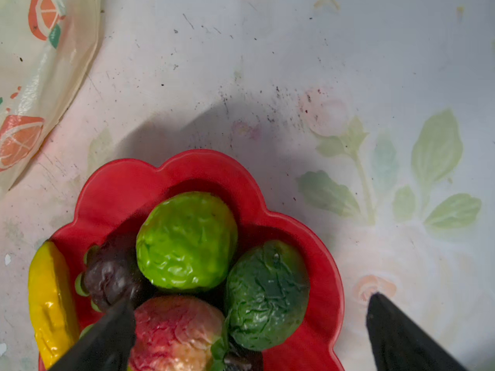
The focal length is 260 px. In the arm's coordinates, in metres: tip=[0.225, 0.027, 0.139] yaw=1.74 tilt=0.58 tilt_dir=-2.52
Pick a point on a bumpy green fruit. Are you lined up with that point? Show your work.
Bumpy green fruit: at (186, 240)
Going straight down, the gripper lands at: (279, 245)
Error right in the picture ≈ -0.057 m
Error up in the picture ≈ 0.003 m
Picture right, in the arm's axes = (cos(yaw), sin(yaw)) = (cos(1.74), sin(1.74)) = (-0.168, 0.986)
Picture up, in the arm's axes = (-sin(yaw), cos(yaw)) = (-0.986, -0.168)
Move = error right * picture right + error up * picture up = -0.057 * (-0.168, 0.986) + 0.003 * (-0.986, -0.168) = (0.007, -0.057) m
New position = tip + move = (0.225, 0.027) + (0.007, -0.057) = (0.232, -0.030) m
Distance to move = sqrt(0.007^2 + (-0.057)^2) = 0.057 m
Lined up (within 0.02 m)? 0.057 >= 0.02, so no
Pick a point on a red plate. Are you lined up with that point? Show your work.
Red plate: at (126, 187)
Going straight down, the gripper lands at: (279, 245)
Error right in the picture ≈ -0.131 m
Error up in the picture ≈ 0.031 m
Picture right, in the arm's axes = (cos(yaw), sin(yaw)) = (cos(1.74), sin(1.74)) = (-0.168, 0.986)
Picture up, in the arm's axes = (-sin(yaw), cos(yaw)) = (-0.986, -0.168)
Move = error right * picture right + error up * picture up = -0.131 * (-0.168, 0.986) + 0.031 * (-0.986, -0.168) = (-0.009, -0.134) m
New position = tip + move = (0.225, 0.027) + (-0.009, -0.134) = (0.216, -0.107) m
Distance to move = sqrt((-0.009)^2 + (-0.134)^2) = 0.134 m
Lined up (within 0.02 m)? 0.134 >= 0.02, so no
